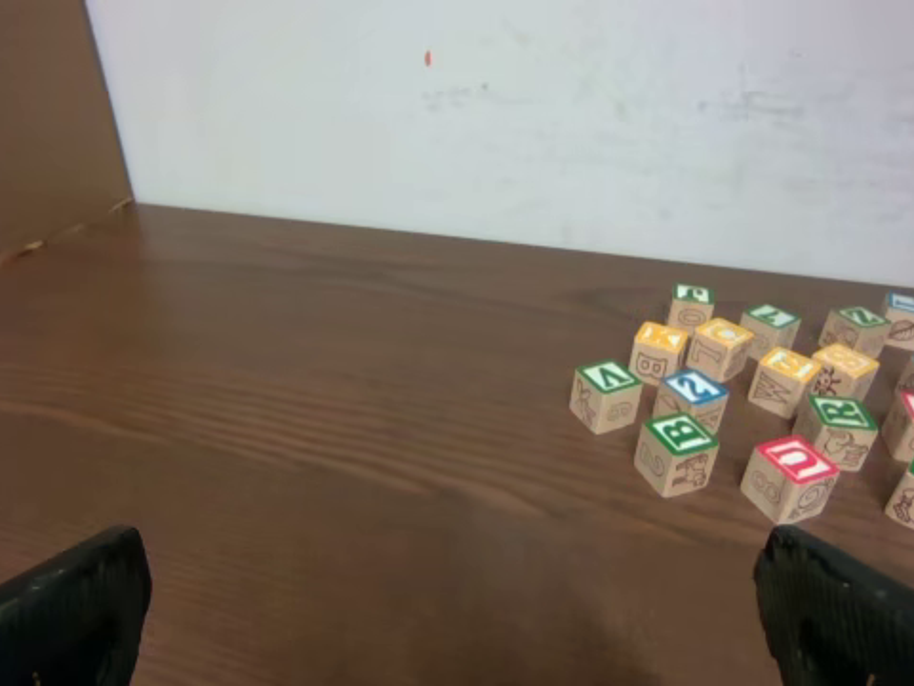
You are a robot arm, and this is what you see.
1. Check this for me: is the wooden block at (606,391) wider than 9.3 cm?
[A] No
[B] Yes
[A] No
2. Is the cube at (678,446) broader than 3 cm?
[A] No
[B] Yes
[B] Yes
3. How must the wooden block at (606,391) translate in the camera frame (left/right, up/down, forward/back) to arrive where the cube at (678,446) is?
[A] right 3 cm, up 3 cm, back 4 cm
[B] left 3 cm, up 3 cm, back 4 cm
[C] left 3 cm, down 3 cm, back 4 cm
[D] right 3 cm, down 3 cm, back 4 cm
[D] right 3 cm, down 3 cm, back 4 cm
